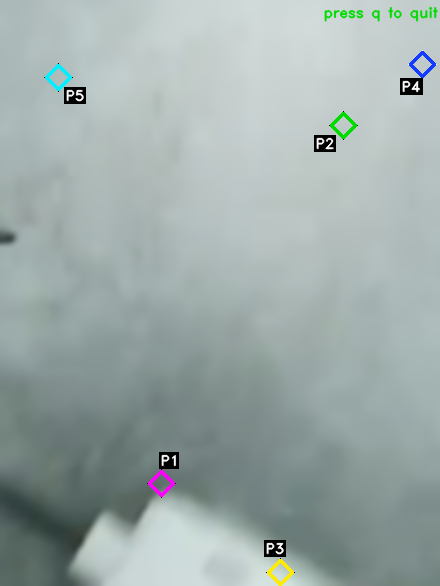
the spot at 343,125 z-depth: 23.6 centimeters
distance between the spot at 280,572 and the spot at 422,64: 13.7 centimeters
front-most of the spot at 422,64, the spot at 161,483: The spot at 161,483
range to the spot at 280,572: 17.4 centimeters
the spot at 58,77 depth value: 23.5 centimeters
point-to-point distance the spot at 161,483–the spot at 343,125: 10.0 centimeters
